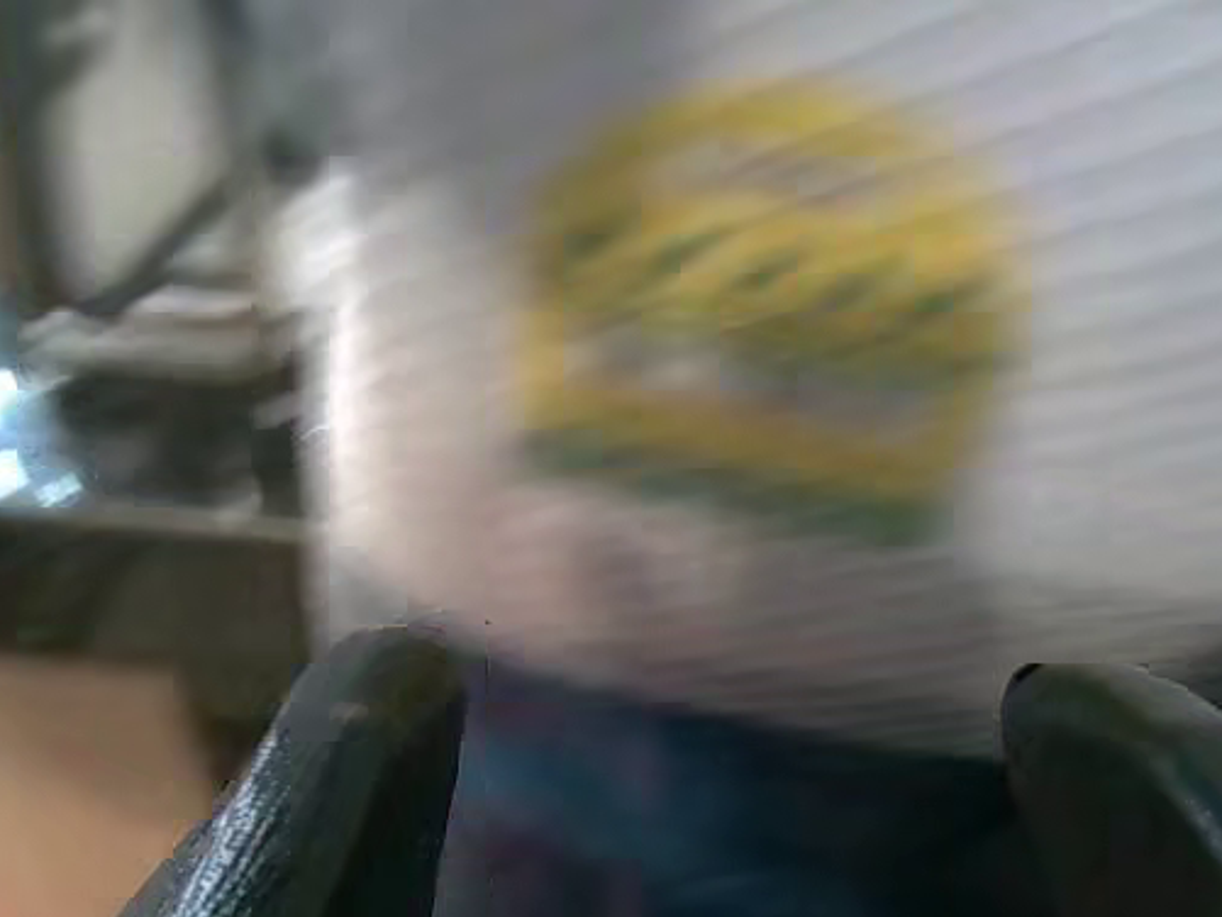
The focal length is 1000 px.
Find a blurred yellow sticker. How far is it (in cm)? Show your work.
Position in the image: (776, 303)
Edge pixels: (526, 239), (1010, 345)
Apparent size = √((1010 − 526)² + (345 − 239)²) = 495 px
Real size ≈ 8.2 cm
Distance from the camera = focal length × real size / apparent size = 1000 × 8.2 / 495 = 16.6 cm
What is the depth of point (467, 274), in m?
0.174
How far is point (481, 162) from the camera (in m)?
0.159
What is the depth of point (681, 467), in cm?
19.3
